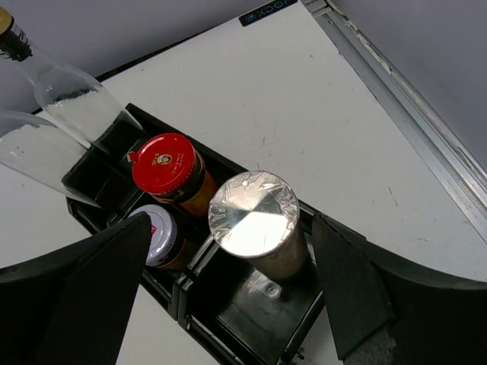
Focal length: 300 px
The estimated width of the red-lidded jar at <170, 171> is 6.2 cm.
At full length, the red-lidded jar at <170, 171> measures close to 10.3 cm.
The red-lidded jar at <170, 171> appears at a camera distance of 27.9 cm.
